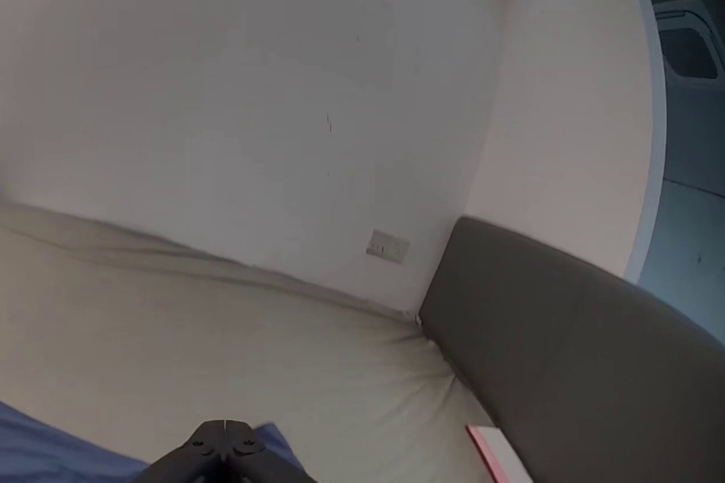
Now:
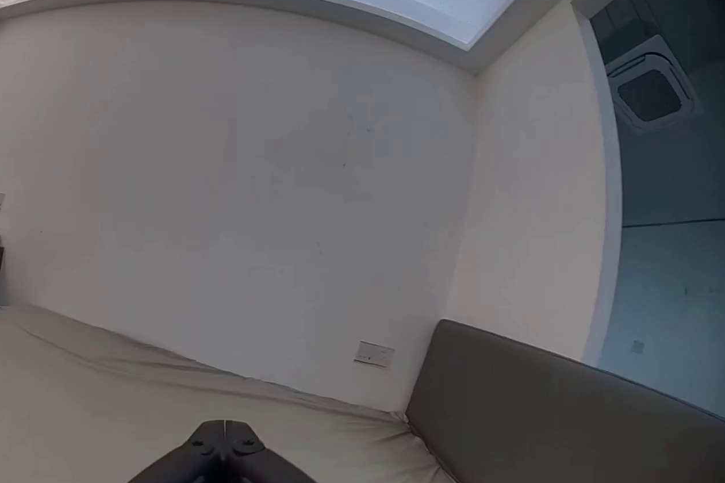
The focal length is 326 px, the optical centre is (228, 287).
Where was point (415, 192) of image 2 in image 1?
[437, 75]
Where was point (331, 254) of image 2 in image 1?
[342, 131]
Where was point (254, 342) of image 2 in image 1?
[256, 227]
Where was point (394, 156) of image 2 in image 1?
[413, 35]
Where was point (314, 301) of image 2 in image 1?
[322, 183]
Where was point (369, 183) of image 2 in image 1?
[386, 59]
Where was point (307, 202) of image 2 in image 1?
[316, 74]
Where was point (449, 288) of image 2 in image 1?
[470, 184]
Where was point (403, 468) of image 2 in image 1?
[418, 374]
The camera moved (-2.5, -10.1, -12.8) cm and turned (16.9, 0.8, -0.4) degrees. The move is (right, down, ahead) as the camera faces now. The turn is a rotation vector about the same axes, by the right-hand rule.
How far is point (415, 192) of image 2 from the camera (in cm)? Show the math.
In image 1: (437, 75)
Lens distortion: too large to triangulate
Depth by eye ≈ 130.8 cm
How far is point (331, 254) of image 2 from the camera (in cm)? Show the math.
In image 1: (342, 131)
Lens distortion: too large to triangulate
Depth by eye ≈ 137.3 cm
